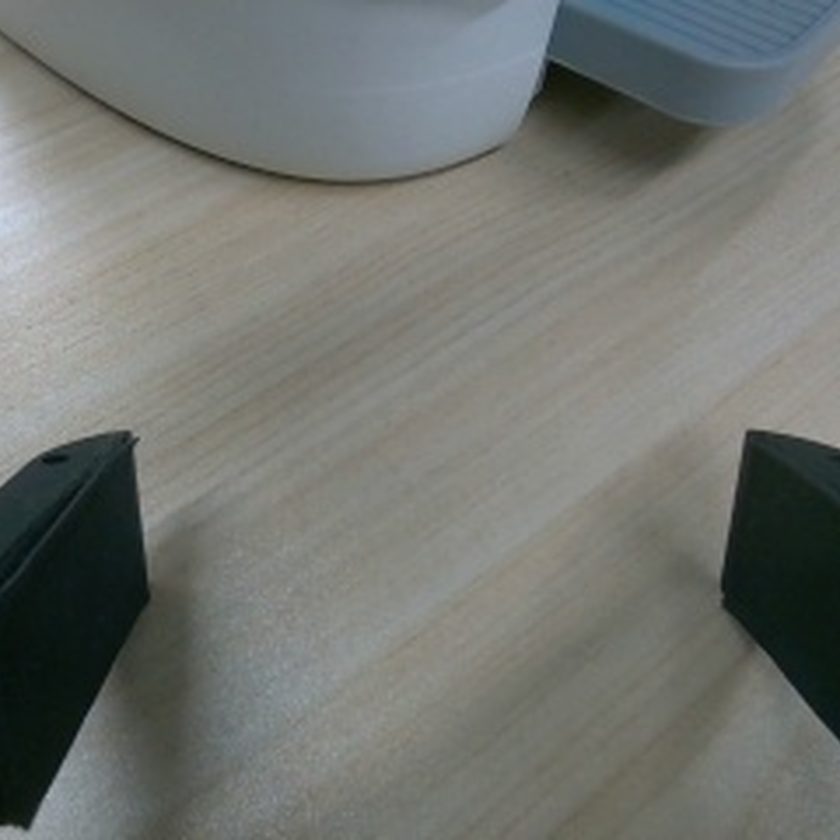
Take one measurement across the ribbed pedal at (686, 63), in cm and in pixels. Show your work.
True span ~ 3.9 cm
Edges: (561, 63), (817, 63)
Span in the image = 817 - 561 = 256 px
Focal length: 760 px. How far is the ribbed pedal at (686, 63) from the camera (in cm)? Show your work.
Distance = focal length * true span / span in the image = 760 * 3.9 / 256 = 11.6 cm
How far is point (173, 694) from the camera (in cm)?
9.9
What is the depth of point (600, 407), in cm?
12.0
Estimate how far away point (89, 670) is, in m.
0.077
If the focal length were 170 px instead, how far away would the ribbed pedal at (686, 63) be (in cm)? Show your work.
Distance = focal length * true span / span in the image = 170 * 3.9 / 256 = 2.6 cm
